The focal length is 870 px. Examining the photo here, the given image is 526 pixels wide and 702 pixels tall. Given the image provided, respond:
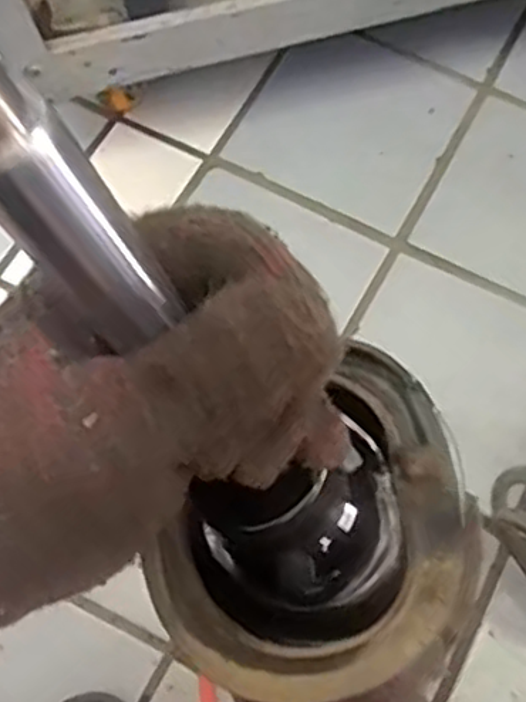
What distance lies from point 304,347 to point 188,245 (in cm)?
4.9

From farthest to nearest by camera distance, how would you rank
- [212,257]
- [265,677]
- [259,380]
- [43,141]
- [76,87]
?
[76,87], [265,677], [212,257], [259,380], [43,141]

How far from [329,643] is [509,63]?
2.461 feet

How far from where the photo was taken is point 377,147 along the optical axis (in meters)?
0.896

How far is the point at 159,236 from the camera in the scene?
235 millimetres

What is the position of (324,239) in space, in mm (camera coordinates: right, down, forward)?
(61, -108, 838)

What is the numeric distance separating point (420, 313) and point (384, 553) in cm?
47.0

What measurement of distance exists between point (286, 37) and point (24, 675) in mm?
600

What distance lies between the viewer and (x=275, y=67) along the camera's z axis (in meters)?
0.930

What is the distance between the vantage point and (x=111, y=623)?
73.0 centimetres

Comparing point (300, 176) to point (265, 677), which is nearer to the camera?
point (265, 677)

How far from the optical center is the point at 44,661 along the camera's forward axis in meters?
0.726

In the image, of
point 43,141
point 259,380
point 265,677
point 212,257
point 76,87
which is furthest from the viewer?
point 76,87

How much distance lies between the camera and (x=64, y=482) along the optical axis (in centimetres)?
21.7

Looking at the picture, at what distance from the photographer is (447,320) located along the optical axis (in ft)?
2.697

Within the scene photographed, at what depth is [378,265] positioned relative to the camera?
840 millimetres

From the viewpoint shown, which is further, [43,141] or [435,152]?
[435,152]

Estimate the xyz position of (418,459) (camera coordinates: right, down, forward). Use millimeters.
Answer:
(70, 49, 382)

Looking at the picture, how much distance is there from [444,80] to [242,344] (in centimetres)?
81.0

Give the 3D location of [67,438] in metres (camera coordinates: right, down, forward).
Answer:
(-0.046, 0.021, 0.215)

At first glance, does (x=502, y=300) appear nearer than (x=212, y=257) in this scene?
No

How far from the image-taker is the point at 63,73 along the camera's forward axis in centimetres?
78.2

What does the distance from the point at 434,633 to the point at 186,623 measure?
0.363ft
